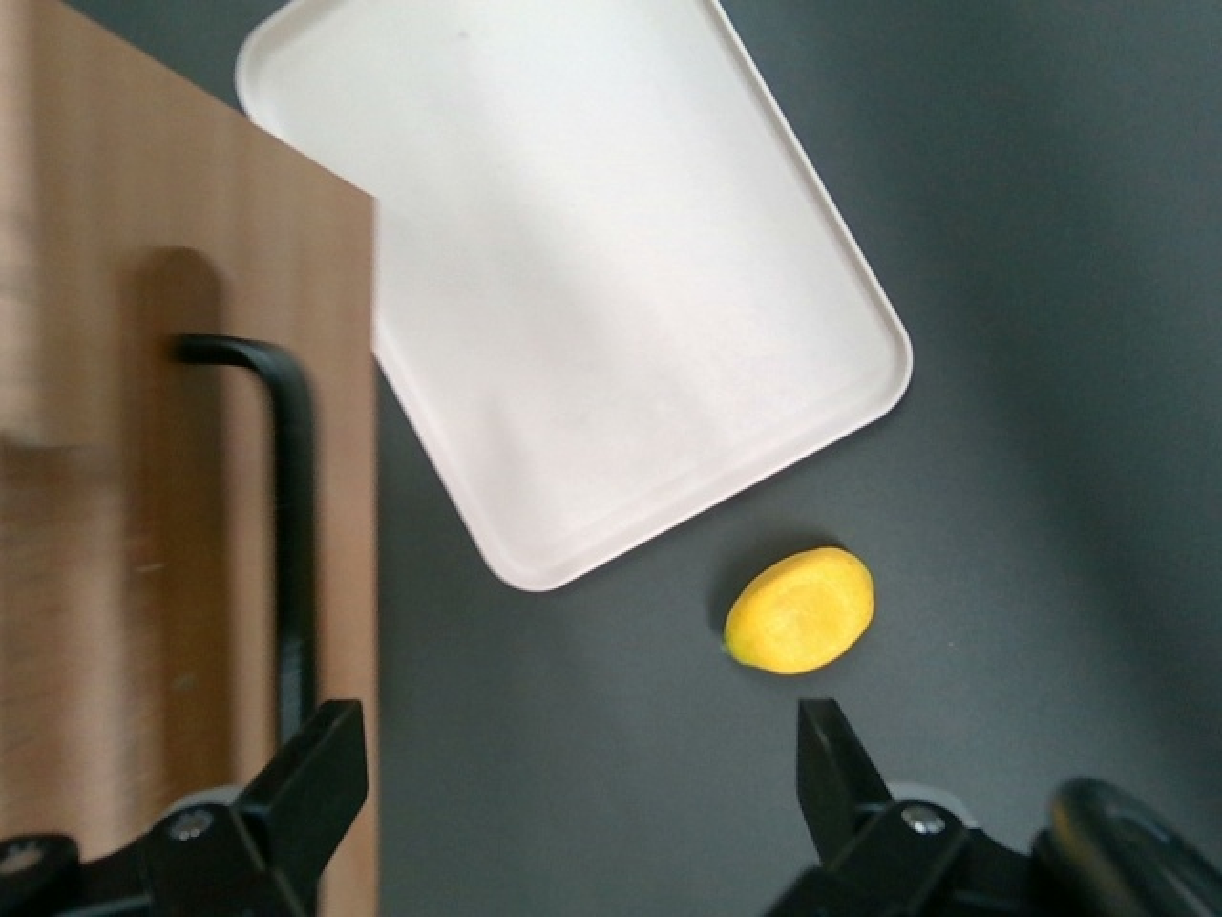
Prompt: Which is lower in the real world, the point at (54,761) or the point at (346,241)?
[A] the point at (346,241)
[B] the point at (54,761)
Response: A

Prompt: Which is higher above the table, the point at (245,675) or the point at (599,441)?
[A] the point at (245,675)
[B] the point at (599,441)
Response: A

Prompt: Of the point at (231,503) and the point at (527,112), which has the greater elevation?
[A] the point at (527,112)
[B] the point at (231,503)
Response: B

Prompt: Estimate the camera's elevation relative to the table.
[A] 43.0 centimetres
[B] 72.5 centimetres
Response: A

